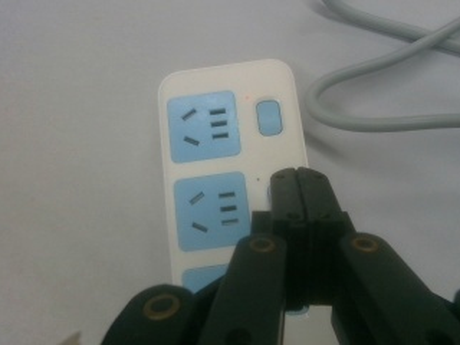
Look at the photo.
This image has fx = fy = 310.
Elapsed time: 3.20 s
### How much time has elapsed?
3.20 s

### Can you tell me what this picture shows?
A dark gripper reaches over a white power strip with blue socket panels and switches, with a grey cable looping nearby on a pale surface.

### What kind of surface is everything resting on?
It is a plain, light grey surface.

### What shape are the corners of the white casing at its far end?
The corners are rounded.

### how wide would u say the blue switch at (270,117) is
[mm] Answer in JSON.
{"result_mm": 12}

### How far away from the viewer does the power strip at (204,166) sit in mm? Answer in JSON.
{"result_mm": 150}

### Please estimate how far the power strip at (204,166) lies from the blue switch at (270,117). [mm] Answer in JSON.
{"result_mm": 40}

